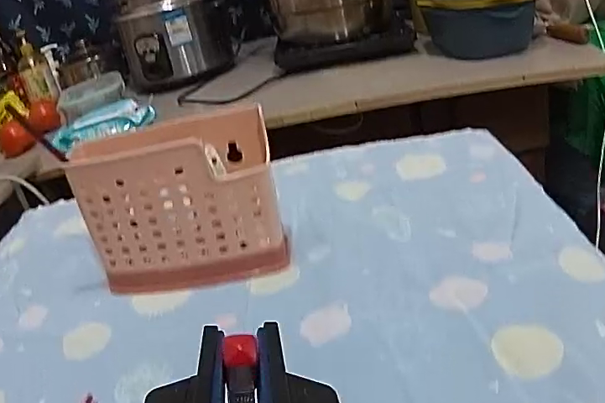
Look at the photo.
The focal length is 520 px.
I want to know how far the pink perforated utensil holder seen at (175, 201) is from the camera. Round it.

46 centimeters

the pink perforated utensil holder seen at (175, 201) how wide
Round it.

18 centimeters

